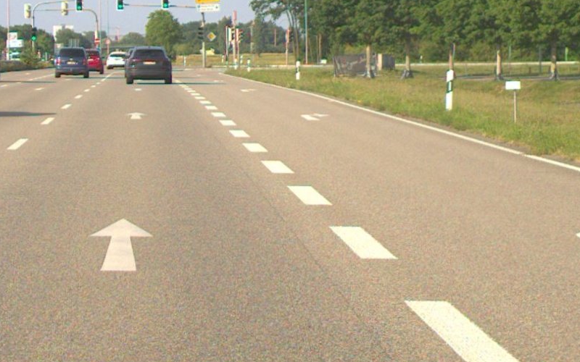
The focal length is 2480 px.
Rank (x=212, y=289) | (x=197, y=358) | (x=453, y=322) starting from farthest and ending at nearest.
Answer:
1. (x=212, y=289)
2. (x=453, y=322)
3. (x=197, y=358)

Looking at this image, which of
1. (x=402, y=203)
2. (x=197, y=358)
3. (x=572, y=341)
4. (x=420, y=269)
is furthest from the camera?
(x=402, y=203)

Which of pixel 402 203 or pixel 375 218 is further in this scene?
pixel 402 203

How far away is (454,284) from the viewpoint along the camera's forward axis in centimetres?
1610

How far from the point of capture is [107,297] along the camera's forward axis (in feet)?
48.9

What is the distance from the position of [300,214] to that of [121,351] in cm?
994

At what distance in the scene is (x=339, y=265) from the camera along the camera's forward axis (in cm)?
1722

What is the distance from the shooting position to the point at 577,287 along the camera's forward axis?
15931mm

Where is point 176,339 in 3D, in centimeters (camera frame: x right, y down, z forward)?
(-59, 82, 1299)

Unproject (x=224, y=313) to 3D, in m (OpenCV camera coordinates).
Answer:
(-0.38, 0.75, 14.32)

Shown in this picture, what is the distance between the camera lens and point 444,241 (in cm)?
1939

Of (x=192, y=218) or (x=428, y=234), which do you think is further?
(x=192, y=218)

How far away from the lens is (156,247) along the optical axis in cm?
1868

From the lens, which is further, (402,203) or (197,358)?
(402,203)

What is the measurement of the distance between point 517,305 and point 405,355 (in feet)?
8.70

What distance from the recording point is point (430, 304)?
14.9 meters

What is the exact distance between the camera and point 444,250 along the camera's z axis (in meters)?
18.6

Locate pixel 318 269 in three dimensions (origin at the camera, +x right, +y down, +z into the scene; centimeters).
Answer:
(20, 60, 1712)

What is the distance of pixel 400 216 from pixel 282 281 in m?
6.21

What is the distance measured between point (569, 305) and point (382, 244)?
172 inches

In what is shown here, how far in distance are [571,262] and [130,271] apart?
11.0 feet

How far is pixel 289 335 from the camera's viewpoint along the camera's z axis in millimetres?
13436

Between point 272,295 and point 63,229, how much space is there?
519cm
